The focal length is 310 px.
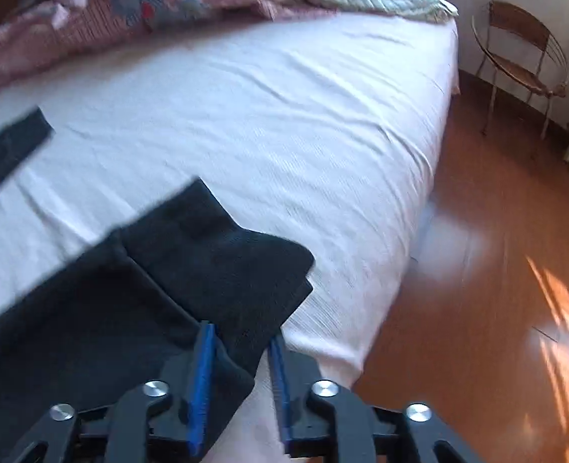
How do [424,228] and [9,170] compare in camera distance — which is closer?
[9,170]

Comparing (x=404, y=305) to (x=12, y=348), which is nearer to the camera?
(x=12, y=348)

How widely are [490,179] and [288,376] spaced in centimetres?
114.6

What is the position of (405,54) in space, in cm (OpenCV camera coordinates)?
(16.0, -22.5, 32.8)

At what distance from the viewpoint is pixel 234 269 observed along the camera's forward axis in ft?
0.421

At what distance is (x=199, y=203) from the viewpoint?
0.144 meters

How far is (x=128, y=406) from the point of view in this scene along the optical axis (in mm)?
61

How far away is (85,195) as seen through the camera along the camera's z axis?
0.191 m

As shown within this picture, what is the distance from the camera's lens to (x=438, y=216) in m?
0.821

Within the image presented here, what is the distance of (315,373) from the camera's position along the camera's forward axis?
0.087 m

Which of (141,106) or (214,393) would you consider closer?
(214,393)

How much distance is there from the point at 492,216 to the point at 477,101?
0.774m

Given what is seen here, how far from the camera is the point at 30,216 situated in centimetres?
18.3

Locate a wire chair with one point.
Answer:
(517,54)

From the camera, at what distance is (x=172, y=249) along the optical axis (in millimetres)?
131

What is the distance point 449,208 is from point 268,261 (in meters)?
0.874

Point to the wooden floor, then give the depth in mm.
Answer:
[492, 246], 771 mm

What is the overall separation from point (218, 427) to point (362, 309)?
4.04 inches

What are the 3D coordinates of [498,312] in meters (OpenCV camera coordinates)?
(0.579, 0.195, 0.660)
